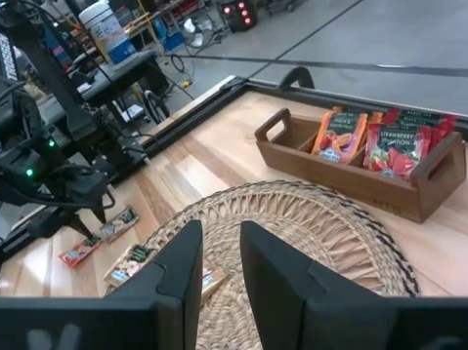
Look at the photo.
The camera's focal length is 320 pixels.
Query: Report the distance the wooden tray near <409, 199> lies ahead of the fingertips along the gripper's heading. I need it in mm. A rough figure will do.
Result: 183 millimeters.
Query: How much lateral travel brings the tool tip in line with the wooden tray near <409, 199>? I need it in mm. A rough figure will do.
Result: Right by 202 millimeters.
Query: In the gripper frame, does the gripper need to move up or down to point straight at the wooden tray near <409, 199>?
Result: Down.
